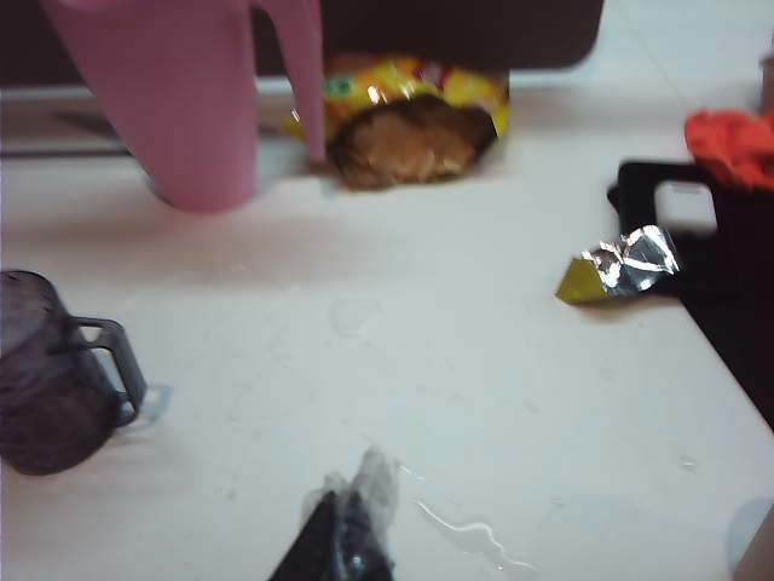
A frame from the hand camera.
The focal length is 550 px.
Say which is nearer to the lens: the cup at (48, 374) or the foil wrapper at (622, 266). Pretty sure it's the cup.
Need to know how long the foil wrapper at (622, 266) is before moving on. Around 9.2 cm, longest side.
